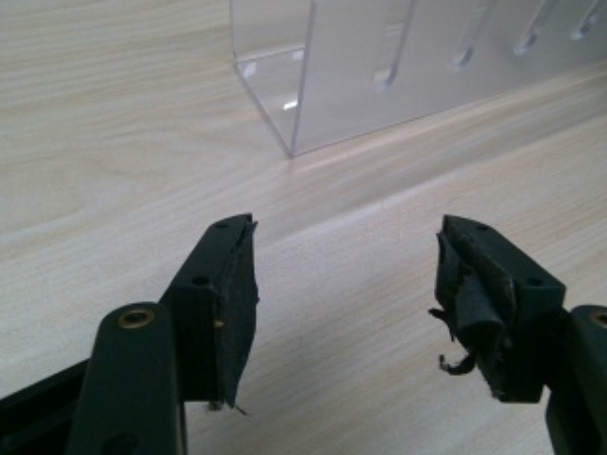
Compare the depth of pixel (x=192, y=421) and pixel (x=31, y=133); which is closer to the camera?
Pretty sure it's pixel (x=192, y=421).

Depth estimate for pixel (x=90, y=42), please. Report lengths in centimetres.
20.0 cm from the camera.

Depth estimate for pixel (x=116, y=283), please. Report lengths in centimetres.
About 14.1 cm.

Which is closer: pixel (x=427, y=277), pixel (x=423, y=389)?
I'd say pixel (x=423, y=389).

How far back from the lens is pixel (x=435, y=334), in centimetres?
Approximately 14.3 cm.

Pixel (x=31, y=133) to pixel (x=90, y=42), how far, in centimetres?
Estimated: 6.1 cm.

